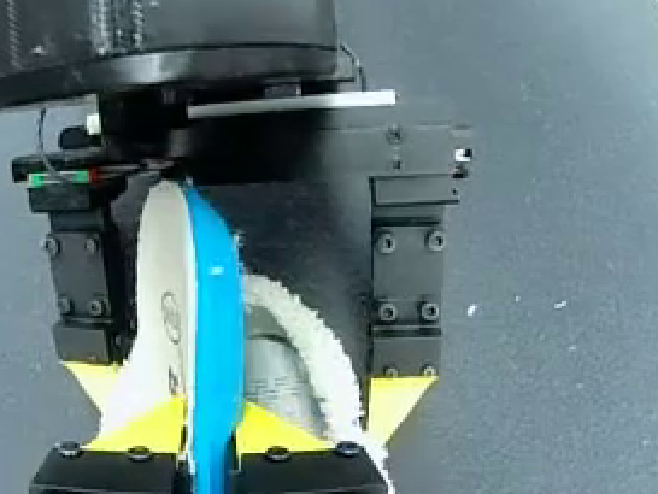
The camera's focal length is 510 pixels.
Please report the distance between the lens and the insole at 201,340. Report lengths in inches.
3.8 inches
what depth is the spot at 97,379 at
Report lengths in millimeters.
149 millimeters
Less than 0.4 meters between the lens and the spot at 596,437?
Yep
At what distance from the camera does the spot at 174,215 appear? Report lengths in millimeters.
115 millimeters
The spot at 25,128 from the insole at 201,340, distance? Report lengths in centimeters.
17.8 centimeters
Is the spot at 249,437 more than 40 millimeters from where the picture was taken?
Yep
